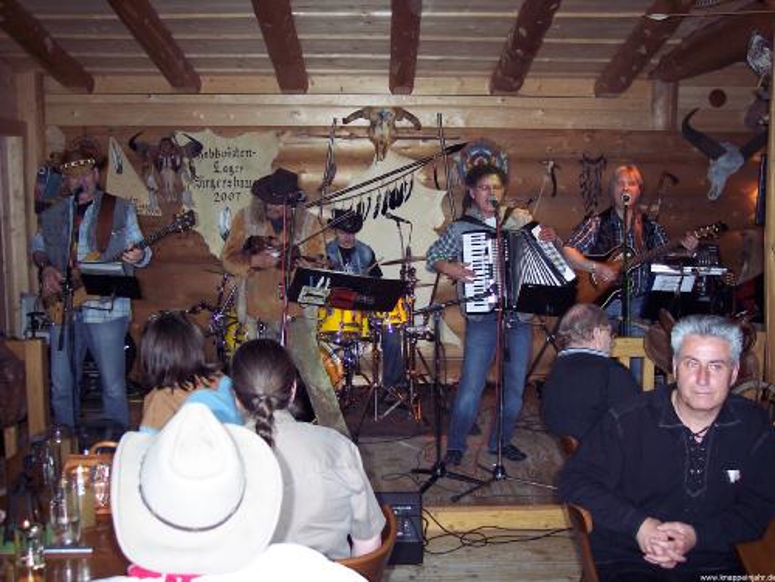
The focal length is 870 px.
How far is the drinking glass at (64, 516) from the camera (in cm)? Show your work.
Edges: (62, 477), (66, 547)
Actual span ≈ 17.1 cm
Span in the image = √((66 − 62)² + (547 − 477)²) = 70 px
Depth = focal length × actual span / span in the image = 870 × 17.1 / 70 = 212.5 cm
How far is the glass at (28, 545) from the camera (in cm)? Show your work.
Edges: (28, 519), (31, 571)
Actual span ≈ 12.5 cm
Span in the image = √((31 − 28)² + (571 − 519)²) = 52 px
Depth = focal length × actual span / span in the image = 870 × 12.5 / 52 = 209.1 cm
